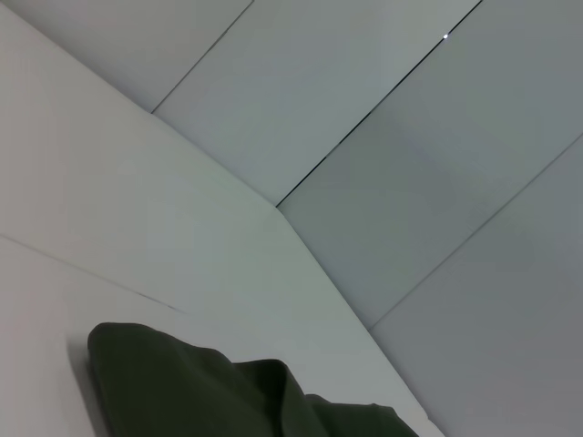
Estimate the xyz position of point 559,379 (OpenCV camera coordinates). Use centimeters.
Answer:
(39.2, 22.5, 80.1)

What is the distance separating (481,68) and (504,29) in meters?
0.083

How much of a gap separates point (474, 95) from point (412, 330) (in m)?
0.456

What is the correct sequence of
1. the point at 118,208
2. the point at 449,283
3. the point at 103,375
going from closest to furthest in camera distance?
the point at 103,375 → the point at 118,208 → the point at 449,283

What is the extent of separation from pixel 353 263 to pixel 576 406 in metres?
0.437

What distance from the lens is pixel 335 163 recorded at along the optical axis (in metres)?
1.178

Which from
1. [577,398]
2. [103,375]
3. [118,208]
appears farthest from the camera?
[577,398]

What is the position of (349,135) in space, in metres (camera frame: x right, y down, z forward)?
(0.137, -0.186, 1.183)

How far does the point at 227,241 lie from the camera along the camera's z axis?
740 millimetres

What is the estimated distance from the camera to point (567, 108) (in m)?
0.942

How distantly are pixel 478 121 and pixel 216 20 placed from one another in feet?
1.652

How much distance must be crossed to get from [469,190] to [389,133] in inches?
8.62

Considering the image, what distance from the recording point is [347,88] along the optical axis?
3.626ft

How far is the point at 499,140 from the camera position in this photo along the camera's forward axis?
0.993 m

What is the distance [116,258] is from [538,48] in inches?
34.53

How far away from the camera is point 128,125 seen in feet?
2.637

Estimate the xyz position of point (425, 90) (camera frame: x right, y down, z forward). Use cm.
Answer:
(28.0, -26.3, 111.3)

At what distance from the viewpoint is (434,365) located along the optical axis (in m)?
0.909

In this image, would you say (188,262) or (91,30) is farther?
(91,30)

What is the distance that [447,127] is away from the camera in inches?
41.74

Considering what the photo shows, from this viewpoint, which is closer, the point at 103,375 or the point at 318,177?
the point at 103,375

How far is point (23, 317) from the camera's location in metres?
0.312

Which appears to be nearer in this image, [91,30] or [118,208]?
[118,208]
